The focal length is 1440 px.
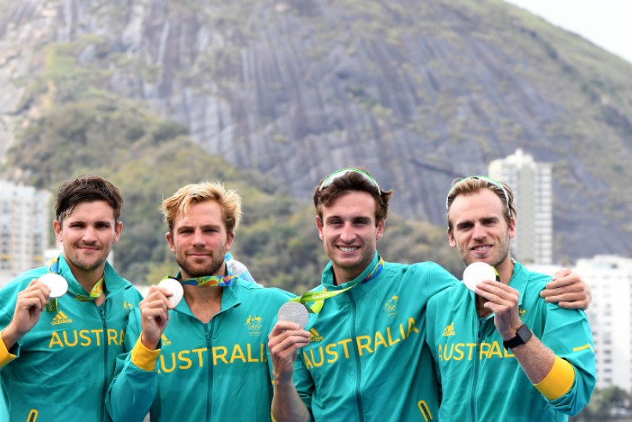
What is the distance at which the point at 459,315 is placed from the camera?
8267 mm

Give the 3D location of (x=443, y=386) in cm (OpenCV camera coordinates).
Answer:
(73, 100, 826)

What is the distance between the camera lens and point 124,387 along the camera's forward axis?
27.7 feet

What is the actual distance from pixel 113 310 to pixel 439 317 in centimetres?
211

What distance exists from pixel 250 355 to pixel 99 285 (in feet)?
3.61

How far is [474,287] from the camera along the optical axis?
763 cm

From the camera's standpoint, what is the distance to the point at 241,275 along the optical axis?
967cm

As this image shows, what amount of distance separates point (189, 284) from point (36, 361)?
1.05m

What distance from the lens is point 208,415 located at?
28.6 ft

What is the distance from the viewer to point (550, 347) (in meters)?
7.89

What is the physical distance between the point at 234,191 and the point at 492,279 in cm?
203

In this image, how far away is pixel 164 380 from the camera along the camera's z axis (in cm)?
877

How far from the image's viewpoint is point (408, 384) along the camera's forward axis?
8409mm

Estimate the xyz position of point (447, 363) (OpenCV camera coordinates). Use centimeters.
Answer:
(75, 87, 827)

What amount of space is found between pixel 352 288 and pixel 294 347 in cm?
77

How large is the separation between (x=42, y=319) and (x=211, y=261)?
3.70ft

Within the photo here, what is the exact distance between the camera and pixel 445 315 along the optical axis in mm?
8377

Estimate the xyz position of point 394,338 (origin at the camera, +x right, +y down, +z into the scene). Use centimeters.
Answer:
(46, 75, 850)
